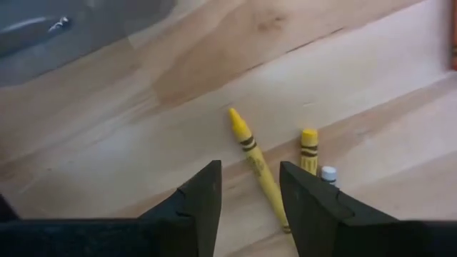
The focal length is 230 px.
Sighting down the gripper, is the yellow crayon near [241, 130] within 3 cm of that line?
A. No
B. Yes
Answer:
B
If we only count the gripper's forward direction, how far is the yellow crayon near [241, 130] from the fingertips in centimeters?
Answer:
2.1 cm
